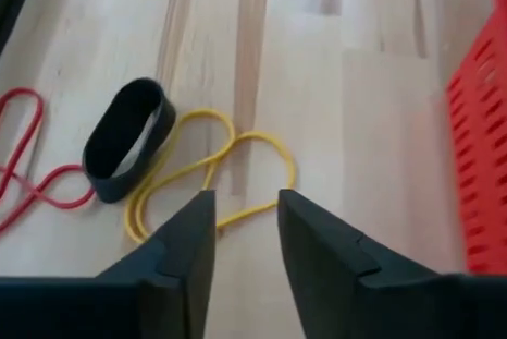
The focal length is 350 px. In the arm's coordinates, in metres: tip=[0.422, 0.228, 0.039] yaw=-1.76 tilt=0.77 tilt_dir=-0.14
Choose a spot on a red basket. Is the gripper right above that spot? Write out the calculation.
Red basket: at (505, 92)
Going straight down, the gripper lands at: (247, 235)
Error right in the image: about 0.094 m
Error up in the image: about 0.041 m
Image right, in the arm's axes = (cos(yaw), sin(yaw)) = (cos(-1.76), sin(-1.76)) = (-0.188, -0.982)
Image up, in the arm's axes = (-sin(yaw), cos(yaw)) = (0.982, -0.188)
Move = error right * image right + error up * image up = 0.094 * (-0.188, -0.982) + 0.041 * (0.982, -0.188) = (0.023, -0.100) m
Goal = tip + move = (0.422, 0.228) + (0.023, -0.100) = (0.445, 0.128) m
Length of the move = sqrt(0.023^2 + (-0.100)^2) = 0.103 m
Lined up (within 0.02 m)? 0.103 >= 0.02, so no
